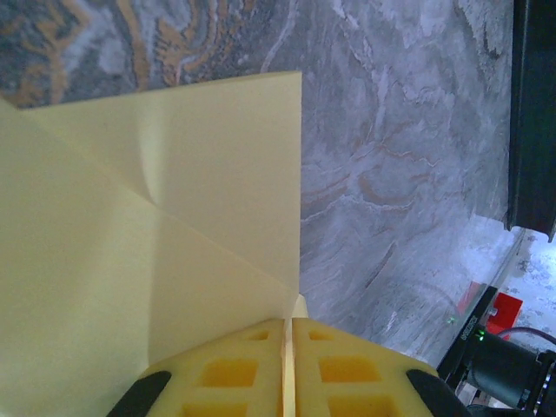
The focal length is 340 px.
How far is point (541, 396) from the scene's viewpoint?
32.6cm

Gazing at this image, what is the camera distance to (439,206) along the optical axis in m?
0.174

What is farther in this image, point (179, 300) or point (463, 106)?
point (463, 106)

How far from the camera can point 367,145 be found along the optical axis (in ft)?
0.336

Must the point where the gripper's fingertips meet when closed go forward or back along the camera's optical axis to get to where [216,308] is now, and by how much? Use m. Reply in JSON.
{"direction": "back", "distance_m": 0.020}

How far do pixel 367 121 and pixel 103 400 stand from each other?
0.295ft

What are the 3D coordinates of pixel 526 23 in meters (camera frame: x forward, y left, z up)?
(0.177, -0.128, 0.097)

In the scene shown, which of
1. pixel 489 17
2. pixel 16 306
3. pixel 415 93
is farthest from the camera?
pixel 489 17

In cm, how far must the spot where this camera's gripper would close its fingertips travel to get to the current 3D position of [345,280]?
3.4

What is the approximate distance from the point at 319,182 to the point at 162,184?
4.5cm

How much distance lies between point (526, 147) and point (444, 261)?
125 mm

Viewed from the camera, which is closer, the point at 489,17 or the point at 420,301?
the point at 489,17

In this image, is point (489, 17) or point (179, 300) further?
point (489, 17)

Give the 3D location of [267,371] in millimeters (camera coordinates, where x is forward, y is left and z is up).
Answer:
(63, 3, -30)

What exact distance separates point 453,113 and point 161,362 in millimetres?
149

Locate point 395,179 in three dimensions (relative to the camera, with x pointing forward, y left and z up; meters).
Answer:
(0.125, -0.042, 0.011)

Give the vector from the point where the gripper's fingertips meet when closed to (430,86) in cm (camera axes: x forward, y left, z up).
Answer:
(3.1, -5.3, 8.0)

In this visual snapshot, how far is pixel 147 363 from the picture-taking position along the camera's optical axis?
6.3 centimetres

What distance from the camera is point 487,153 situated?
0.219 metres

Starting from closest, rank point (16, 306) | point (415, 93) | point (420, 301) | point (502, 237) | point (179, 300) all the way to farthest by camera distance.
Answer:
1. point (16, 306)
2. point (179, 300)
3. point (415, 93)
4. point (420, 301)
5. point (502, 237)

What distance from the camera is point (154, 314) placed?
0.201ft

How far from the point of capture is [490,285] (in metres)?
0.444

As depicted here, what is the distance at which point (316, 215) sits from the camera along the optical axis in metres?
0.093

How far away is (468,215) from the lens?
0.231 m

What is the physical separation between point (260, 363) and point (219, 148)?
42mm

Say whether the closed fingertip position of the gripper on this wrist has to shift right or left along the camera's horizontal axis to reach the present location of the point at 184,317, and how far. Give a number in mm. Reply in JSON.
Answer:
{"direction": "left", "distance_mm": 21}
